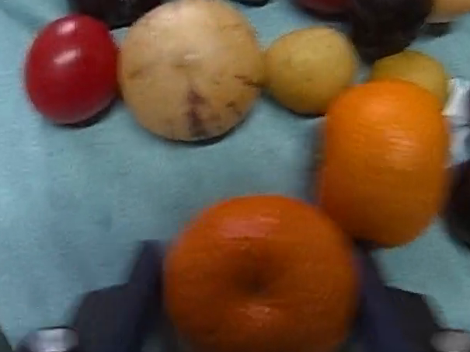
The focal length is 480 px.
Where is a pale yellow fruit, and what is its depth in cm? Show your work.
Location: (311, 65)
Edges: (276, 101), (341, 32)
Size in the image = √((341 − 276)² + (101 − 32)²) = 95 px
True size ≈ 2.9 cm
Depth = focal length × true size / size in the image = 480 × 2.9 / 95 = 14.7 cm
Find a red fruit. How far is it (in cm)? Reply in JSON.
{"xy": [73, 55], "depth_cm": 12.6}
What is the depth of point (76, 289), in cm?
12.1
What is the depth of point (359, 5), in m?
0.135
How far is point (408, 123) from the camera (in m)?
0.112
